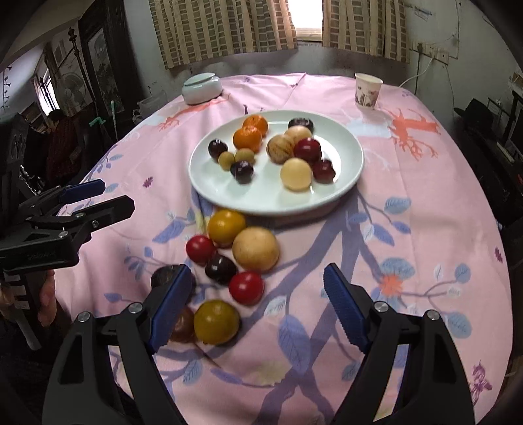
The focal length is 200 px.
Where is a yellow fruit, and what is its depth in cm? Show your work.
Position in the image: (226, 223)
Endpoints: (212, 240), (237, 212)
Size in pixels = sqrt((237 - 212)**2 + (240 - 212)**2) = 38 px
Actual size ~ 3.9 cm
Depth = focal length * actual size / size in pixels = 200 * 3.9 / 38 = 20.5 cm
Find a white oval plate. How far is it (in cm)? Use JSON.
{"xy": [264, 196], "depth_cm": 25.2}
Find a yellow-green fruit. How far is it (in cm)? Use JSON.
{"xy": [216, 320], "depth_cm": 13.9}
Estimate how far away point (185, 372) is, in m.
0.125
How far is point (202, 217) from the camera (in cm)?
24.4
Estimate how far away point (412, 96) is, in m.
0.433
